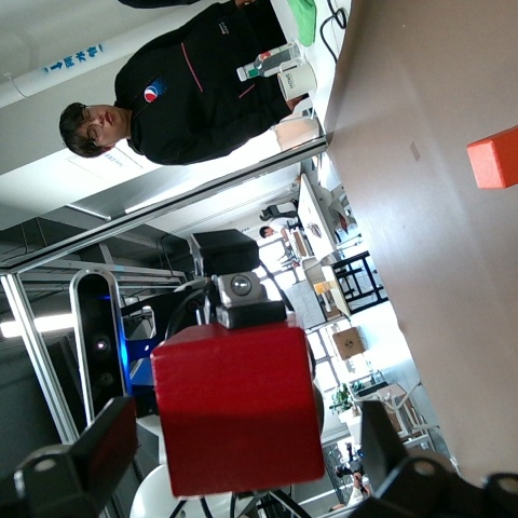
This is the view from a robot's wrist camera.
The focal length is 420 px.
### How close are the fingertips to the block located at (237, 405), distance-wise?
Roughly 32 mm.

